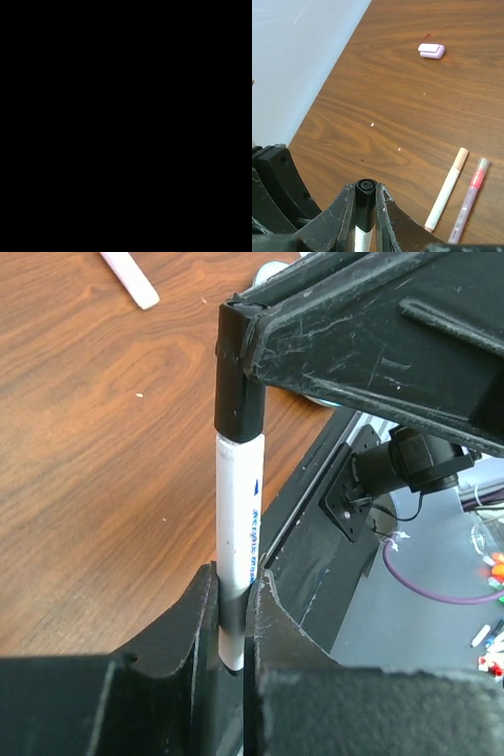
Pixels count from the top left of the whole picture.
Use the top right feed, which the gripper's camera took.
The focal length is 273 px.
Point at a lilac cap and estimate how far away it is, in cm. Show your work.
Position in the image: (432, 51)
Edges: (417, 50), (444, 52)
Apparent span = √((444 - 417)² + (52 - 50)²) = 27 px
Real span ≈ 4.6 cm
Distance = focal length × real span / apparent span = 273 × 4.6 / 27 = 46.5 cm
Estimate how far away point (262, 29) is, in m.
0.57
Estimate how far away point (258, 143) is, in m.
0.65
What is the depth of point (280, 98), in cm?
64.4
